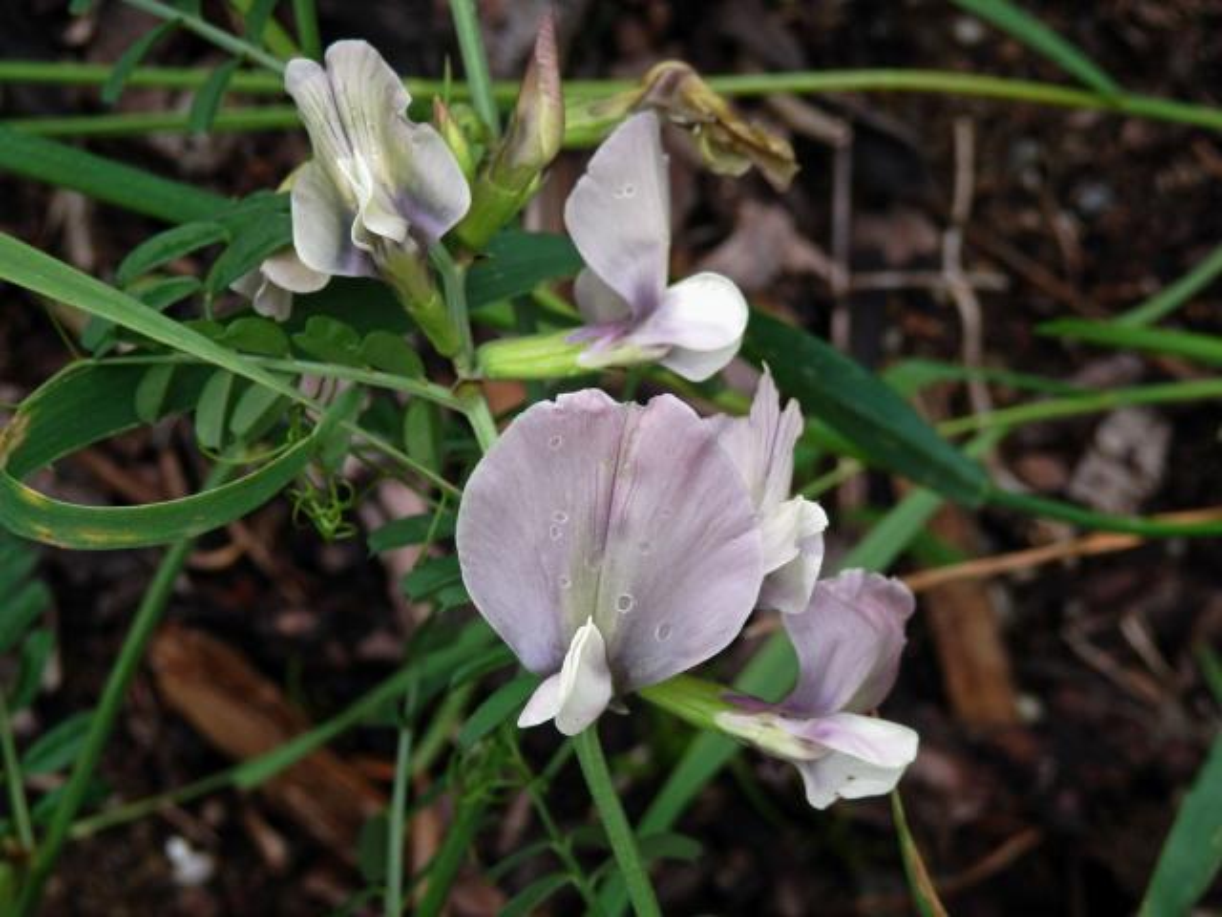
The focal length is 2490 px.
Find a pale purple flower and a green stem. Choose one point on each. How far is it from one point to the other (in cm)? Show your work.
Pale purple flower: pixel (610, 547), depth: about 14.0 cm
Green stem: pixel (323, 373), depth: about 14.9 cm
Offset in the image plane: about 2.0 cm
Depth offset = 14.9 - 14.0 = 0.9 cm
Distance = sqrt(offset in the image plane^2 + depth offset^2) = sqrt(2.0^2 + 0.9^2) = 2.2 cm
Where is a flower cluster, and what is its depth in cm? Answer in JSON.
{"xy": [594, 467], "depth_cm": 13.7}
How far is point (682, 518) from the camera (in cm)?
13.8
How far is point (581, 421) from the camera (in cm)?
13.5
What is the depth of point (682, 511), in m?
0.138
